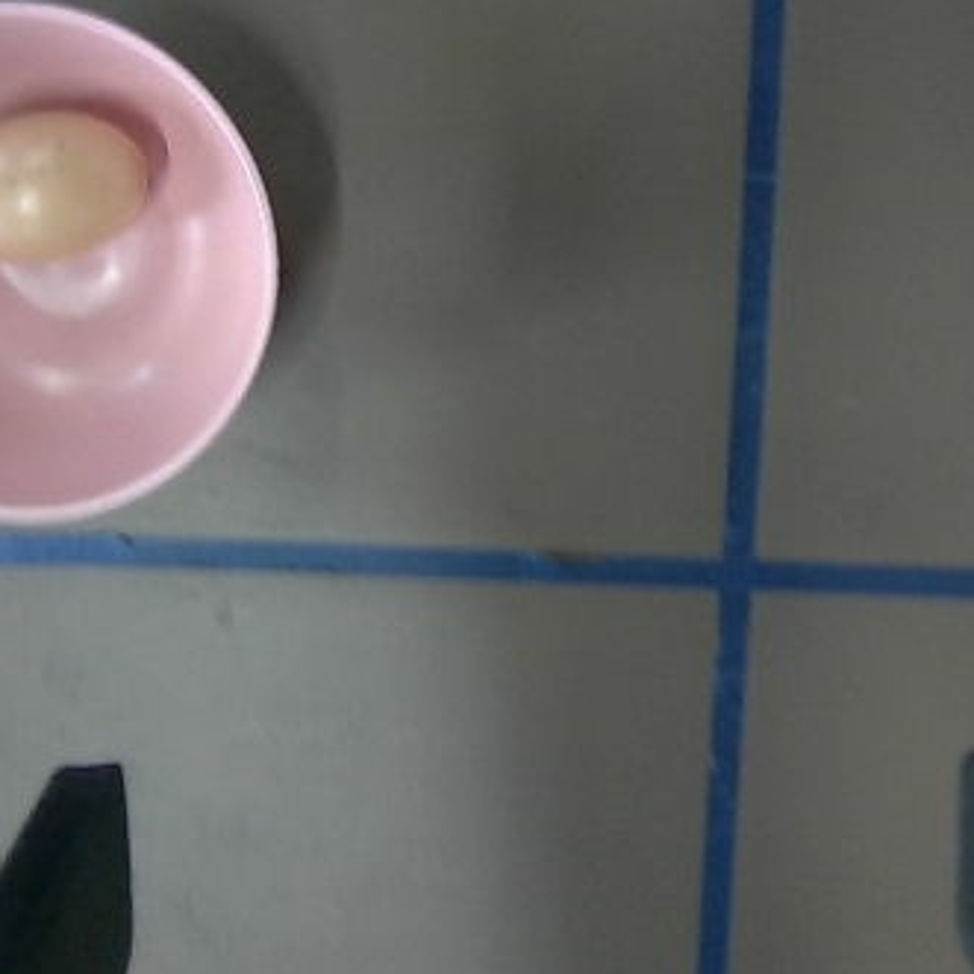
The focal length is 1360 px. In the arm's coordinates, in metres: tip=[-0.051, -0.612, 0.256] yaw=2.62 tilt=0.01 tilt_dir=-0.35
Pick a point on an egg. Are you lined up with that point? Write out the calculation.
Egg: pixel (42, 186)
Going straight down, the gripper lands at: (474, 398)
Error right in the image: about -0.121 m
Error up in the image: about 0.066 m
Image right, in the arm's axes = (cos(yaw), sin(yaw)) = (cos(2.62), sin(2.62)) = (-0.867, 0.498)
Image up, in the arm's axes = (-sin(yaw), cos(yaw)) = (-0.498, -0.867)
Move = error right * image right + error up * image up = -0.121 * (-0.867, 0.498) + 0.066 * (-0.498, -0.867) = (0.072, -0.117) m
New position = tip + move = (-0.051, -0.612) + (0.072, -0.117) = (0.021, -0.729) m
Length of the move = sqrt(0.072^2 + (-0.117)^2) = 0.137 m
Lined up (within 0.02 m)? 0.137 >= 0.02, so no
